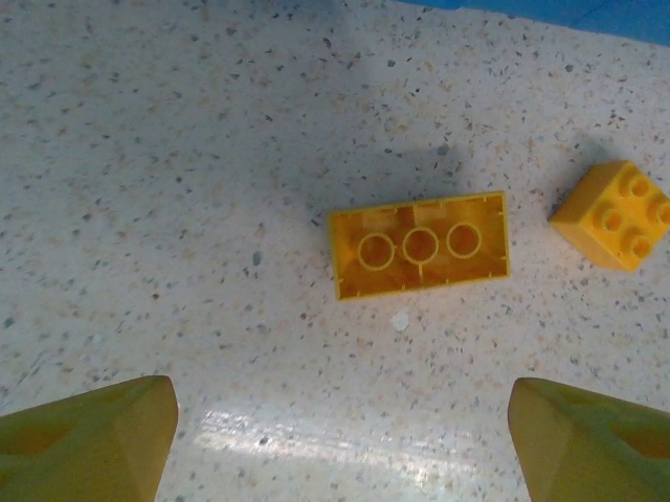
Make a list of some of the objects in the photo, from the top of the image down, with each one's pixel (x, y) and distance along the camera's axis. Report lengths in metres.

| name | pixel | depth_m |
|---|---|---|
| yellow toy brick | [616, 215] | 0.152 |
| yellow toy brick | [385, 249] | 0.146 |

